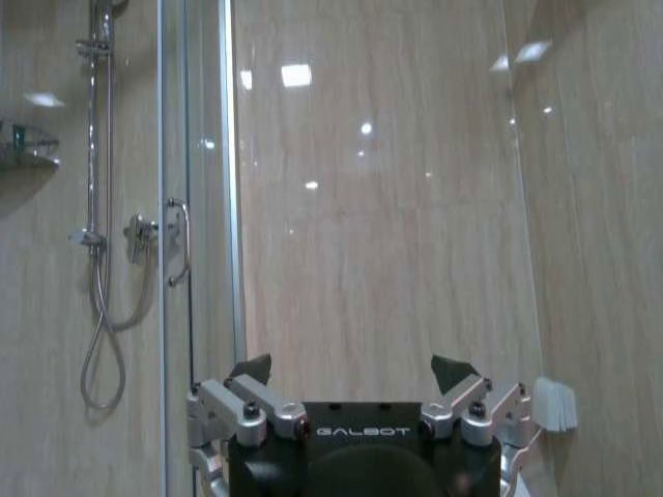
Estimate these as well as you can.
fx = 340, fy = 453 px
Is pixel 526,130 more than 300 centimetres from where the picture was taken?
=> no
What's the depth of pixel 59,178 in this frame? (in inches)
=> 49.8
